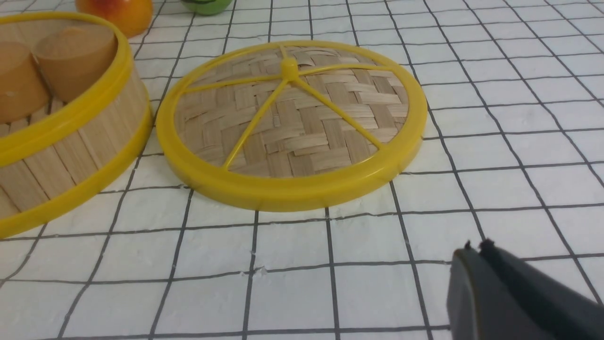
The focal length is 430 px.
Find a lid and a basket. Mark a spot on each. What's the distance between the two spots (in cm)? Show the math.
Lid: at (290, 121), depth: about 32.1 cm
Basket: at (71, 142), depth: about 28.7 cm
Offset in the image plane: about 14.7 cm
Depth offset = 32.1 - 28.7 = 3.4 cm
Total distance = sqrt(offset in the image plane^2 + depth offset^2) = sqrt(14.7^2 + 3.4^2) = 15.1 cm
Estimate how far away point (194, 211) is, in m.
0.298
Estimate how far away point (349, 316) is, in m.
0.233
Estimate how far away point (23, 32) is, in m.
0.405
